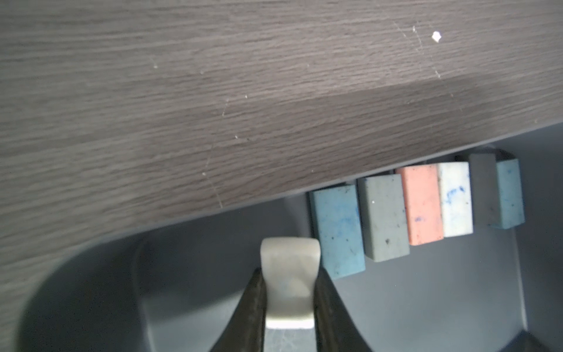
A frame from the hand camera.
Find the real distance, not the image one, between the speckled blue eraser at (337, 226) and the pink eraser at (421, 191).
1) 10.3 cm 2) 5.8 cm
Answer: 2
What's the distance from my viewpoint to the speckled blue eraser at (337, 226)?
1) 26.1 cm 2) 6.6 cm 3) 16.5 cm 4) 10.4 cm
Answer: 4
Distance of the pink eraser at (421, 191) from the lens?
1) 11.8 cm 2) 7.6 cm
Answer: 1
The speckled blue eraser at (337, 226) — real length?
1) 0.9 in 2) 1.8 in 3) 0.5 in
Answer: 2
